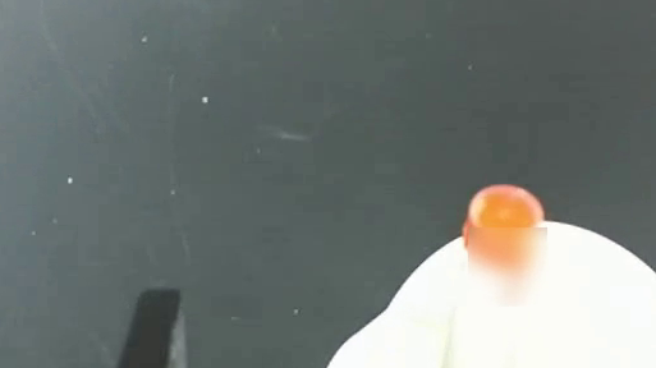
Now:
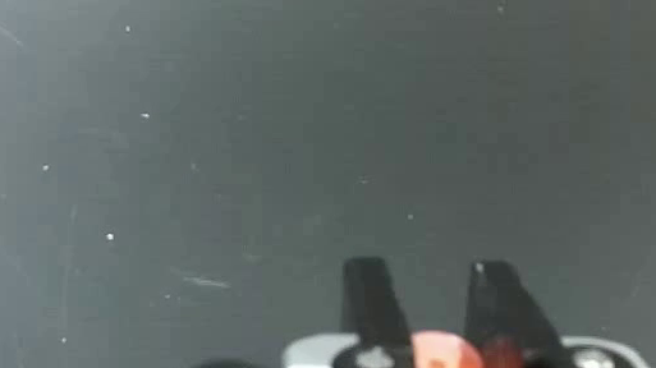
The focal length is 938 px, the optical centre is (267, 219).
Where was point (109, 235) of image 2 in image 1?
[204, 99]
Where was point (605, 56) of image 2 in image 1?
out of view
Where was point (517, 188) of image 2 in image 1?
[569, 34]
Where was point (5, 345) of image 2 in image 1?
[125, 198]
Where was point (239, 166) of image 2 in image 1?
[315, 28]
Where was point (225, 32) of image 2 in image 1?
out of view
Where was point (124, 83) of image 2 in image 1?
out of view
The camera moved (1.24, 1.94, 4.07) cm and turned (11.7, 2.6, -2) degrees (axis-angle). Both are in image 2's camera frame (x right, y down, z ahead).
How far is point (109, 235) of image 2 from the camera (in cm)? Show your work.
In image 1: (204, 99)
Lens distortion: small
Without the rotation = (204, 99) rotated by (-11.7, -2.6, 2) degrees = (162, 288)
Disparity in x = 162 - 109 = 53 px
Pixels from centre = 162 - 267 = -105 px
Depth = (focal length · move right - pixels from centre · move ahead) / disparity = (938 · 1.24 - (-105) · 4.07) / 53 = (1163.12 - (-427.35)) / 53 = 1590.47 / 53 = 30.0 cm
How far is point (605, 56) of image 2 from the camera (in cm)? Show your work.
In image 1: out of view, so can't triangulate
Depth by eye ≈ 37.9 cm
